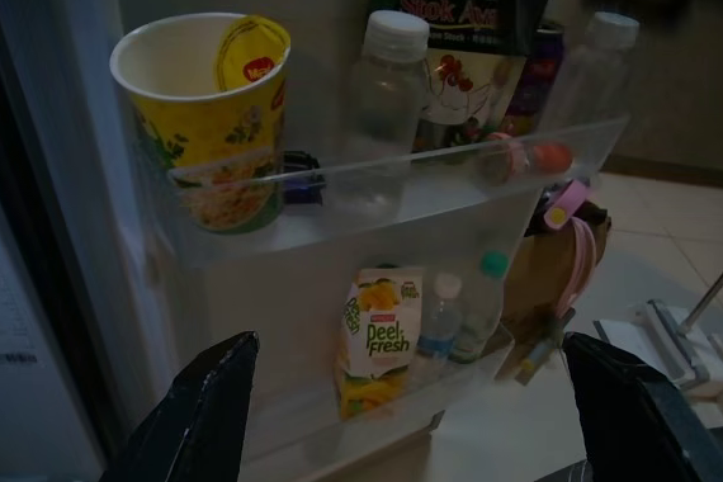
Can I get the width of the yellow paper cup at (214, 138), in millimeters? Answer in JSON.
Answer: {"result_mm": 76}
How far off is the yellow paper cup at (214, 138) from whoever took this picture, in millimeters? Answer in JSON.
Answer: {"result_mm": 269}
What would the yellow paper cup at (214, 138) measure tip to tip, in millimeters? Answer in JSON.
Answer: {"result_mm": 114}
